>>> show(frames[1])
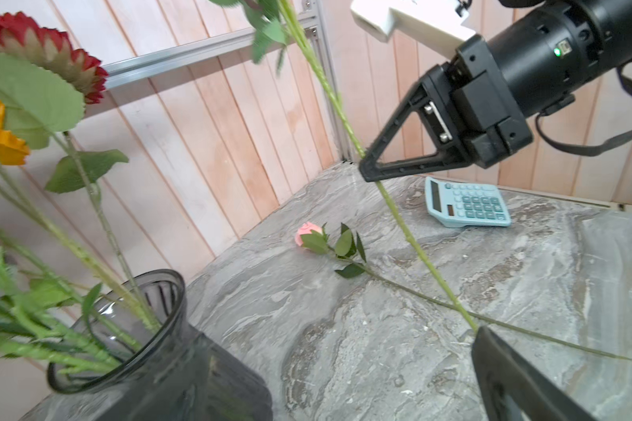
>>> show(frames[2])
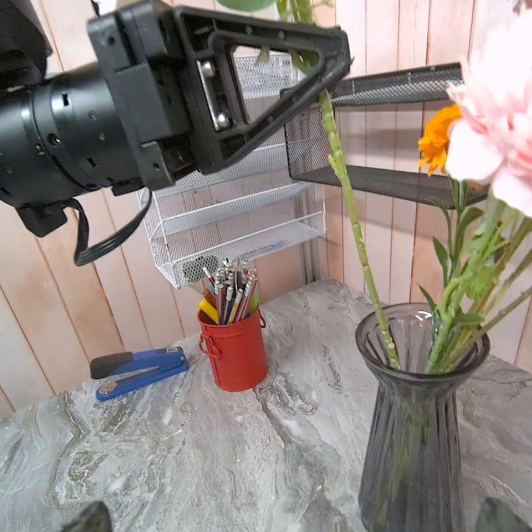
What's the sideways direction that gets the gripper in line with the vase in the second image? right
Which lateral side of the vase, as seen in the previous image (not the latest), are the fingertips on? right
